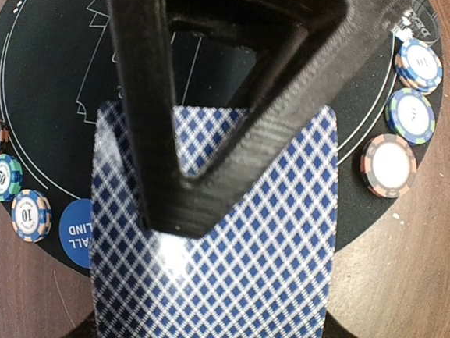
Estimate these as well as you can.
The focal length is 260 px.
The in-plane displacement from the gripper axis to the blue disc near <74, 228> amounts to 95 millimeters to the left and 25 millimeters down.
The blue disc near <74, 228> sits 117 millimeters from the gripper's fingertips.
